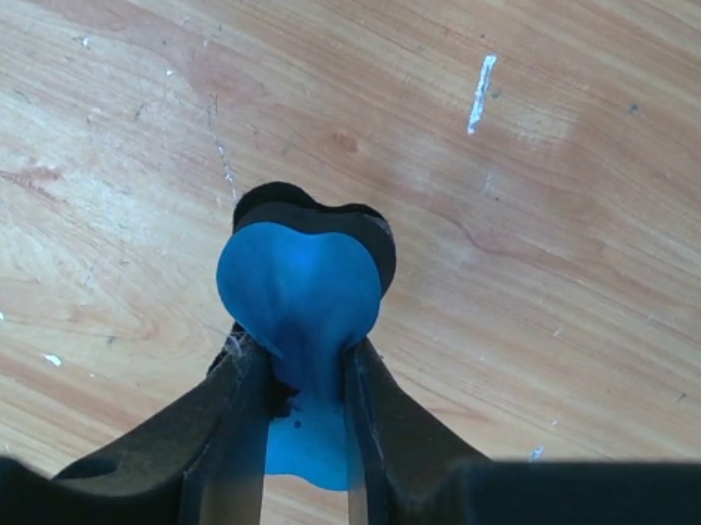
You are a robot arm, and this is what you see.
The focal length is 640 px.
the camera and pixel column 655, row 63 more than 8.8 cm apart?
yes
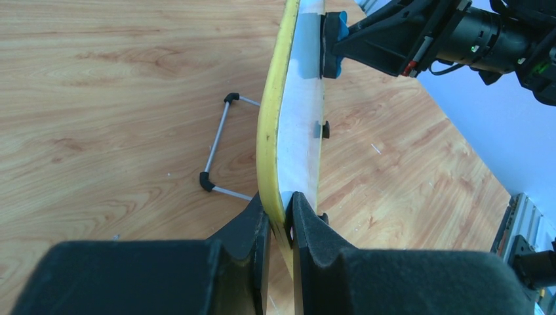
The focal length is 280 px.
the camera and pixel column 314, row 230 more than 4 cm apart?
yes
